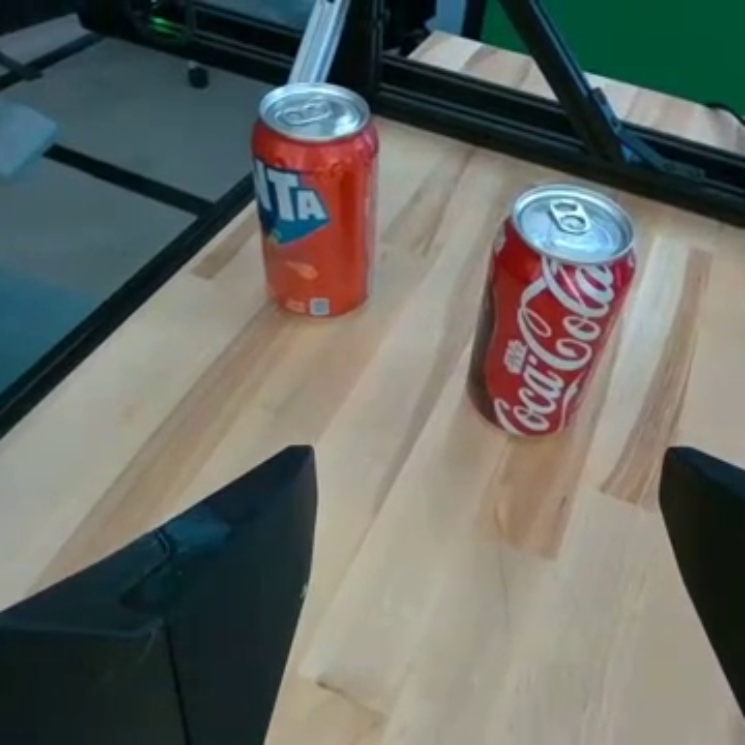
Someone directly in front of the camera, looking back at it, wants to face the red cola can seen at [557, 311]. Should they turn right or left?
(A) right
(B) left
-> (B)
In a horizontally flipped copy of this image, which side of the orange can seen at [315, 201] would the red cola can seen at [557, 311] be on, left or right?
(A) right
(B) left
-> (B)
